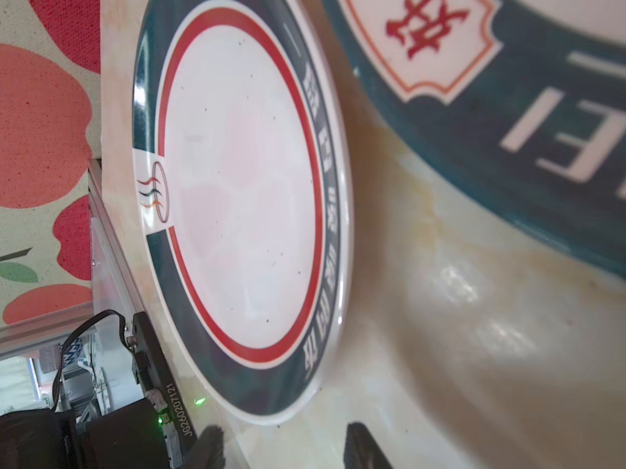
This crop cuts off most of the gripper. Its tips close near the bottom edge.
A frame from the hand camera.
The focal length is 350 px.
Question: Hey, is the hand aimed at the thin-rimmed plate at (x=240, y=150) to within about 3 centimeters?
Answer: No.

Question: Looking down the gripper's axis, how far ahead of the tips is the thin-rimmed plate at (x=240, y=150) (centimeters)?
Answer: Looking down the gripper's axis, the fingertips are behind the thin-rimmed plate at (x=240, y=150) by 8.0 centimeters.

